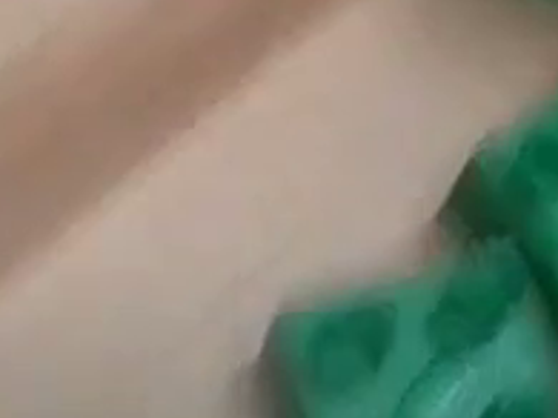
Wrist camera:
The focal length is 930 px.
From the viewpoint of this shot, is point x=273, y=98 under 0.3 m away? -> Yep.
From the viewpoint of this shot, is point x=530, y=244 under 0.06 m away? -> Nope.
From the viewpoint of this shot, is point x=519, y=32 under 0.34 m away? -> Yep.
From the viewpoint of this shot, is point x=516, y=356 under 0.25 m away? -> Yep.
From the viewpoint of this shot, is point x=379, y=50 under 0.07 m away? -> Nope.
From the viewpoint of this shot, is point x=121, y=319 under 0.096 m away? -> Nope.
